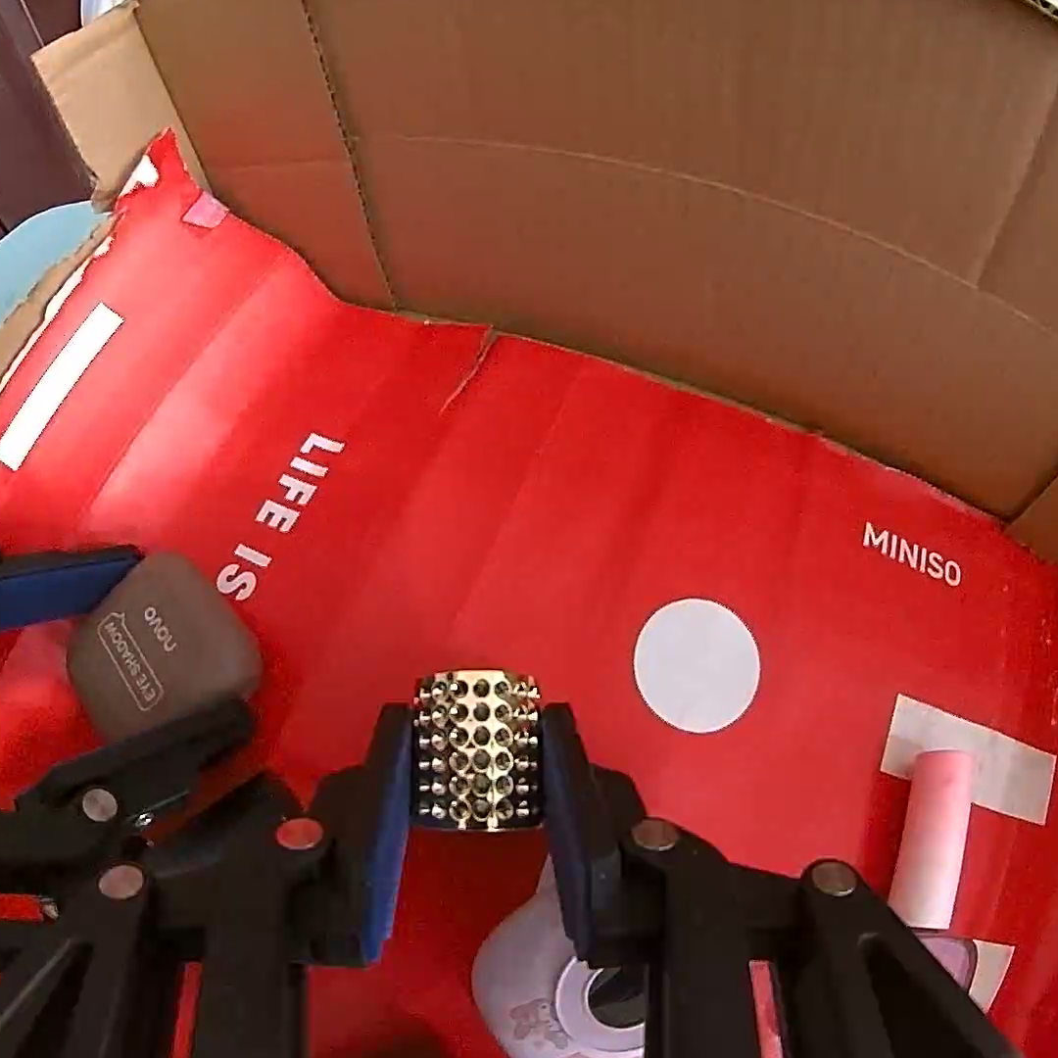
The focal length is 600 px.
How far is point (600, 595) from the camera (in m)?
0.140
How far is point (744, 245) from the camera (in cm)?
11.2
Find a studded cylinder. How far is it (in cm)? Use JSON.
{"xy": [479, 741], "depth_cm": 10.6}
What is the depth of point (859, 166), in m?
0.079
